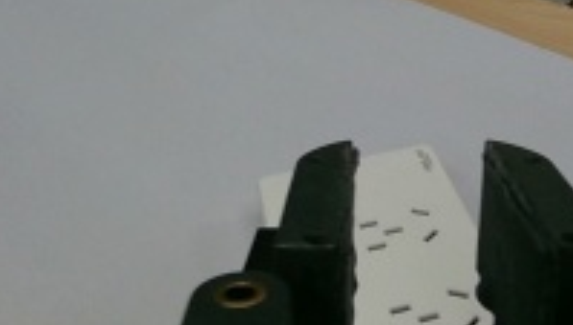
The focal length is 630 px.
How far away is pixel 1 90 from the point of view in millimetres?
412

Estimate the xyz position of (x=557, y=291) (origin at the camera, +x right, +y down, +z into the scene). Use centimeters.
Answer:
(3.3, 1.6, 7.3)

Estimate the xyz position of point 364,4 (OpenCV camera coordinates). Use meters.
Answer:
(0.057, -0.115, 0.450)

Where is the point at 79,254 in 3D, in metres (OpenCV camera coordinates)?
(-0.094, 0.042, 0.302)

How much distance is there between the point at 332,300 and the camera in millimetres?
77

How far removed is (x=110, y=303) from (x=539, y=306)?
23.4 centimetres

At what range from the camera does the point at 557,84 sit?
359 millimetres

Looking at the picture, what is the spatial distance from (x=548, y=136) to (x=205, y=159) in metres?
0.186

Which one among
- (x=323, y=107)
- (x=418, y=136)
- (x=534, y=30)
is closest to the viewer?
(x=418, y=136)

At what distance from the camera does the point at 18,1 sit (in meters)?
0.502

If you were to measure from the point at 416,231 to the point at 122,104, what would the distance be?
0.684 feet

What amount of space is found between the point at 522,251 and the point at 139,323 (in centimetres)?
21.8

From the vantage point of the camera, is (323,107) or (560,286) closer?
(560,286)

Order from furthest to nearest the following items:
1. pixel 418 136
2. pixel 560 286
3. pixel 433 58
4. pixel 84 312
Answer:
pixel 433 58, pixel 418 136, pixel 84 312, pixel 560 286

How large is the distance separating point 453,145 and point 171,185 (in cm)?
14.9

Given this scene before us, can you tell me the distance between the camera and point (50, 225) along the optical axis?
319mm

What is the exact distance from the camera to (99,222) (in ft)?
1.039

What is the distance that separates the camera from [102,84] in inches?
15.94

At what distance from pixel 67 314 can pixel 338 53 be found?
0.224 metres

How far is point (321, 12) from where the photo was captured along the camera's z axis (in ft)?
1.465

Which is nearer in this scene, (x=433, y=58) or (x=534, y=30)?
(x=433, y=58)

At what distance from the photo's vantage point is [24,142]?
1.214 feet

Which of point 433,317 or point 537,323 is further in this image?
point 433,317
